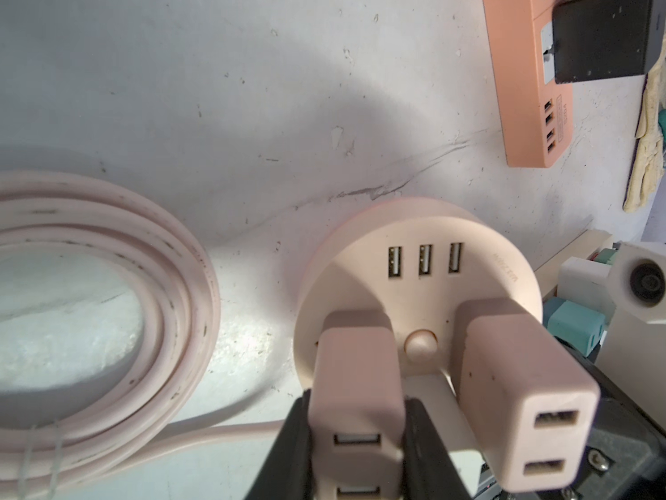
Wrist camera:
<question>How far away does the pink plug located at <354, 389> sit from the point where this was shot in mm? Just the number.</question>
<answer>74</answer>
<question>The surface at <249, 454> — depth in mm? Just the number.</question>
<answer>177</answer>
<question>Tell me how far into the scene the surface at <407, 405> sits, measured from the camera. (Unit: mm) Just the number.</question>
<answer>77</answer>
